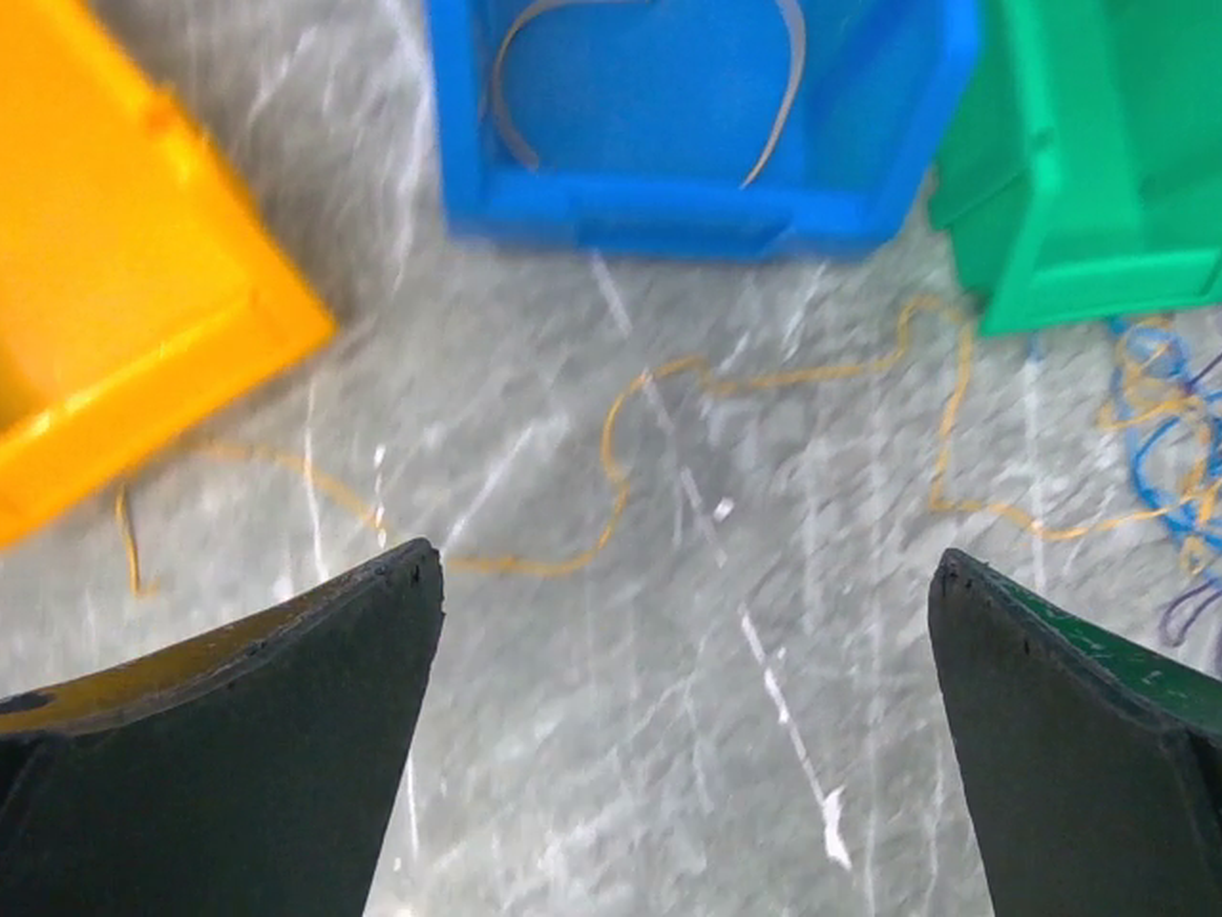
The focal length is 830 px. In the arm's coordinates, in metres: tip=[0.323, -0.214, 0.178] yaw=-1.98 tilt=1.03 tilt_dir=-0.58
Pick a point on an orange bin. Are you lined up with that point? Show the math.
Orange bin: pixel (117, 304)
Spot straight below the gripper: (587, 560)
Error right in the image ~ -0.159 m
Error up in the image ~ 0.083 m
Image right, in the arm's axes = (cos(yaw), sin(yaw)) = (cos(-1.98), sin(-1.98)) = (-0.398, -0.917)
Image up, in the arm's axes = (-sin(yaw), cos(yaw)) = (0.917, -0.398)
Move = error right * image right + error up * image up = -0.159 * (-0.398, -0.917) + 0.083 * (0.917, -0.398) = (0.139, 0.113) m
Target = tip + move = (0.323, -0.214) + (0.139, 0.113) = (0.462, -0.101) m
Distance to move = sqrt(0.139**2 + 0.113**2) = 0.179 m
Lined up (within 0.02 m)? 0.179 >= 0.02, so no
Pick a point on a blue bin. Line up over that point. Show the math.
Blue bin: pixel (640, 81)
Spot straight below the gripper: (587, 560)
Error right in the image ~ 0.014 m
Error up in the image ~ 0.187 m
Image right, in the arm's axes = (cos(yaw), sin(yaw)) = (cos(-1.98), sin(-1.98)) = (-0.398, -0.917)
Image up, in the arm's axes = (-sin(yaw), cos(yaw)) = (0.917, -0.398)
Move = error right * image right + error up * image up = 0.014 * (-0.398, -0.917) + 0.187 * (0.917, -0.398) = (0.166, -0.087) m
Target = tip + move = (0.323, -0.214) + (0.166, -0.087) = (0.489, -0.301) m
Distance to move = sqrt(0.166**2 + (-0.087)**2) = 0.187 m
Lined up before moving (within 0.02 m)? 0.187 >= 0.02, so no
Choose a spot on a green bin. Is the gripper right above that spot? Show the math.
Green bin: pixel (1123, 163)
Spot straight below the gripper: (587, 560)
Error right in the image ~ 0.237 m
Error up in the image ~ 0.182 m
Image right, in the arm's axes = (cos(yaw), sin(yaw)) = (cos(-1.98), sin(-1.98)) = (-0.398, -0.917)
Image up, in the arm's axes = (-sin(yaw), cos(yaw)) = (0.917, -0.398)
Move = error right * image right + error up * image up = 0.237 * (-0.398, -0.917) + 0.182 * (0.917, -0.398) = (0.073, -0.290) m
Target = tip + move = (0.323, -0.214) + (0.073, -0.290) = (0.396, -0.504) m
Distance to move = sqrt(0.073**2 + (-0.290)**2) = 0.299 m
Lined up (within 0.02 m)? 0.299 >= 0.02, so no
